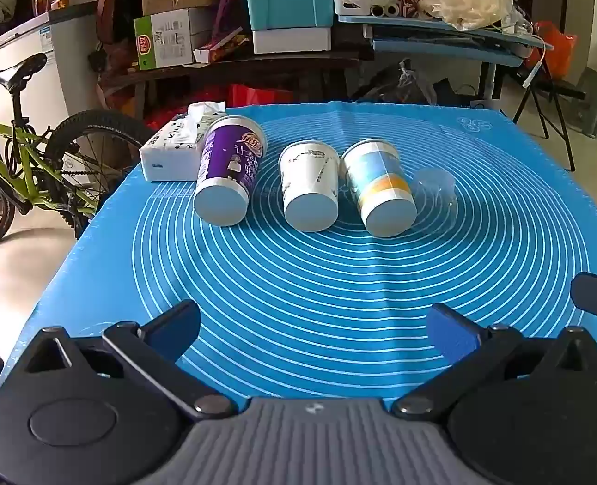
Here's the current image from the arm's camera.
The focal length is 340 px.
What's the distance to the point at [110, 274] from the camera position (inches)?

Roughly 11.1 in.

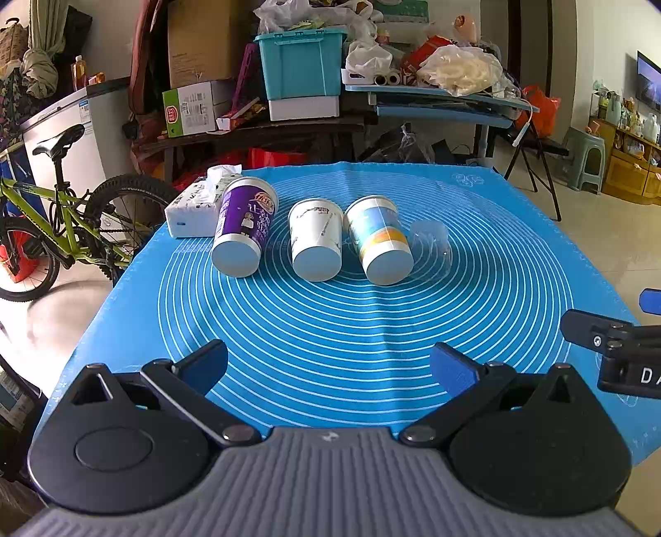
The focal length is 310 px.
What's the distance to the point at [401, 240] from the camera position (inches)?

Roughly 11.1 in.

